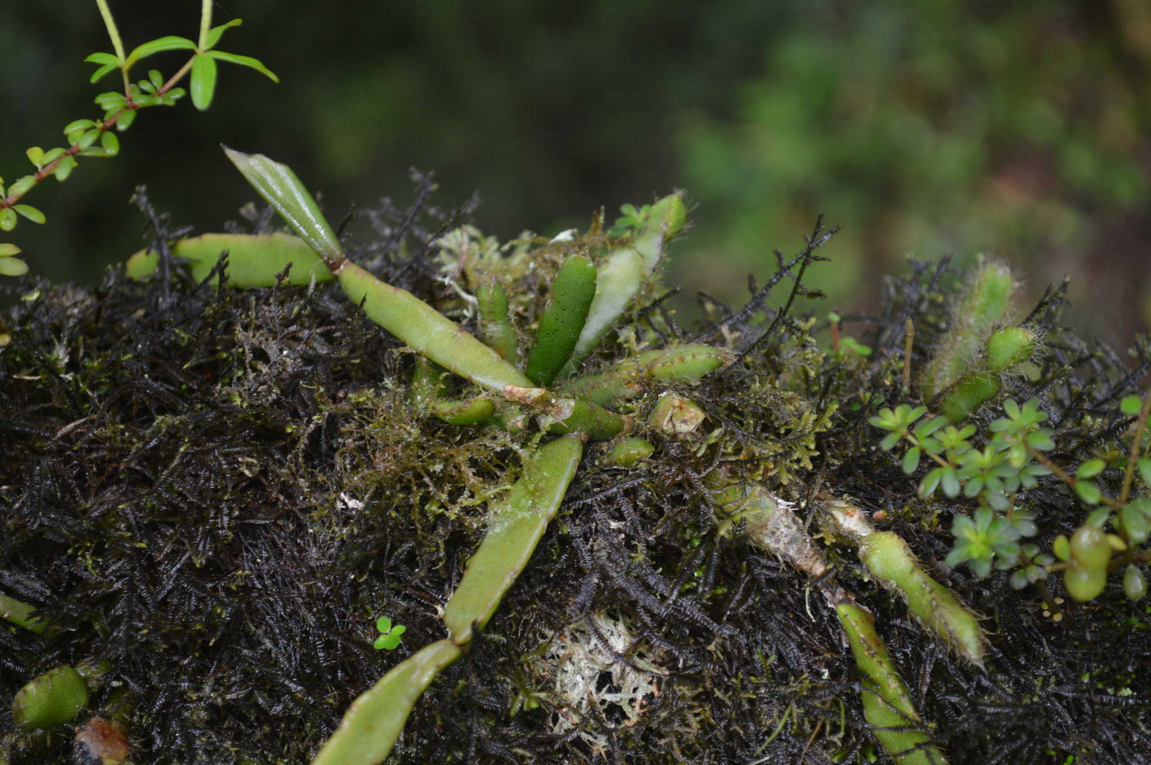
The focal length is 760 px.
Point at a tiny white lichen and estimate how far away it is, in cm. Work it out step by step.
Pixel: (598, 675)
Opposite edges: (596, 612), (602, 750)
Span in pixels = √((602 − 596)² + (750 − 612)²) = 138 px
Real span ≈ 3.1 cm
Distance from the camera = focal length × real span / span in pixels = 760 × 3.1 / 138 = 17.1 cm
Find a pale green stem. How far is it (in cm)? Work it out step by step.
Pixel: (512, 535)
Opposite edges: (452, 638), (572, 436)
Span in pixels = √((572 − 452)² + (638 − 436)²) = 235 px
Real span ≈ 5.0 cm
Distance from the camera = focal length × real span / span in pixels = 760 × 5.0 / 235 = 16.2 cm
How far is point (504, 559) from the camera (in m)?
0.159
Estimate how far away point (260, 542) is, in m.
0.177
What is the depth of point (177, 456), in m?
0.175
